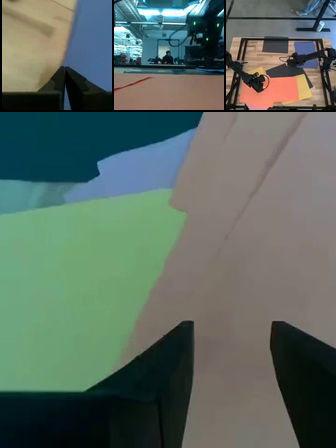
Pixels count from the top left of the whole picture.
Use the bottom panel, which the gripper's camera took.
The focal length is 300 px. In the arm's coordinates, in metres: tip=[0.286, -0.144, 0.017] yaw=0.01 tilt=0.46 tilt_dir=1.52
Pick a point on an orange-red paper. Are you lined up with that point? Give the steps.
Orange-red paper: pixel (334, 223)
Spot straight below the gripper: (219, 332)
Gap right in the picture ≈ 0.050 m
Gap up in the picture ≈ 0.046 m
Picture right, in the arm's axes = (cos(yaw), sin(yaw)) = (cos(0.01), sin(0.01)) = (1.000, 0.010)
Picture up, in the arm's axes = (-sin(yaw), cos(yaw)) = (-0.010, 1.000)
Move = gap right · picture right + gap up · picture up = 0.050 · (1.000, 0.010) + 0.046 · (-0.010, 1.000) = (0.050, 0.046) m
New position = tip + move = (0.286, -0.144) + (0.050, 0.046) = (0.336, -0.098) m
Distance to move = √(0.050² + 0.046²) = 0.068 m
Lined up (within 0.02 m)? 0.068 ≥ 0.02, so no
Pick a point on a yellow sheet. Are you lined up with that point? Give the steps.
Yellow sheet: pixel (26, 289)
Spot straight below the gripper: (219, 332)
Gap right in the picture ≈ -0.084 m
Gap up in the picture ≈ 0.019 m
Picture right, in the arm's axes = (cos(yaw), sin(yaw)) = (cos(0.01), sin(0.01)) = (1.000, 0.010)
Picture up, in the arm's axes = (-sin(yaw), cos(yaw)) = (-0.010, 1.000)
Move = gap right · picture right + gap up · picture up = -0.084 · (1.000, 0.010) + 0.019 · (-0.010, 1.000) = (-0.084, 0.018) m
New position = tip + move = (0.286, -0.144) + (-0.084, 0.018) = (0.202, -0.126) m
Distance to move = √((-0.084)² + 0.018²) = 0.086 m
Lined up (within 0.02 m)? 0.086 ≥ 0.02, so no
